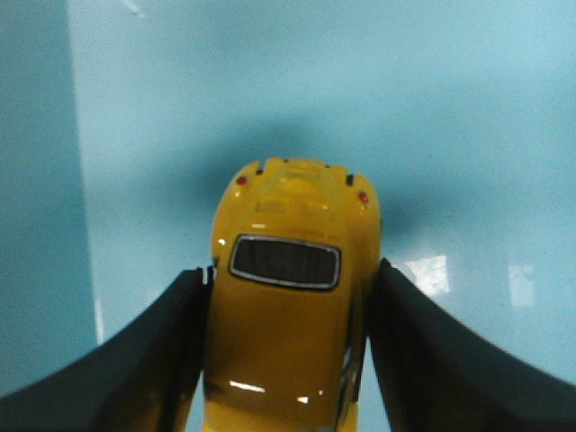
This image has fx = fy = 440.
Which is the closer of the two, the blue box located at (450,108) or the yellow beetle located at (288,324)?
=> The yellow beetle is the nearer one.
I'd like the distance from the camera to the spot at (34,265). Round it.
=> It's roughly 16 centimetres from the lens.
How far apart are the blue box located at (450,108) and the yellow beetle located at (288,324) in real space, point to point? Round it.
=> Around 13 centimetres.
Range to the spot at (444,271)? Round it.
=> About 20 centimetres from the camera.
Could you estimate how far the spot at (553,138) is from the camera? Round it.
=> 19 centimetres or so.
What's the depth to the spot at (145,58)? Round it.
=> Its depth is about 20 centimetres.
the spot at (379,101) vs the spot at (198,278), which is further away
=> The spot at (379,101), it's more distant.
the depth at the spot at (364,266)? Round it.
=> About 11 centimetres from the camera.
